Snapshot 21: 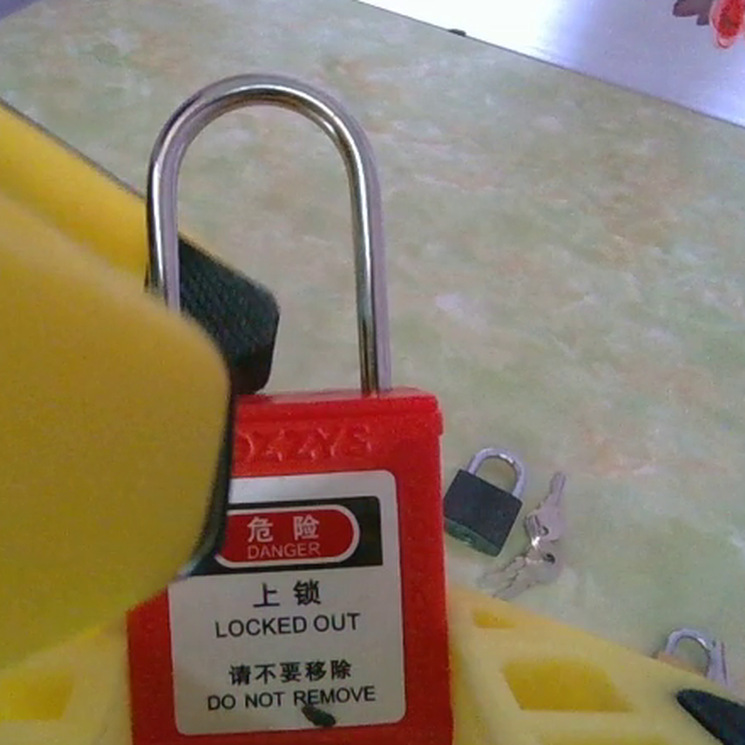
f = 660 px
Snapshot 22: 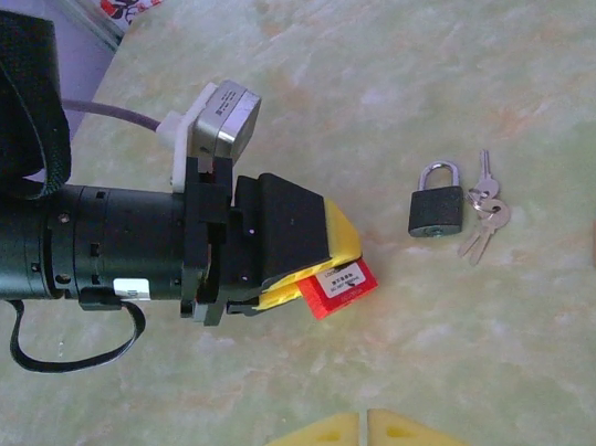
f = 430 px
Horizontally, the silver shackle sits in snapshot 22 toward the right.
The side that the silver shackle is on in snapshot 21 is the left.
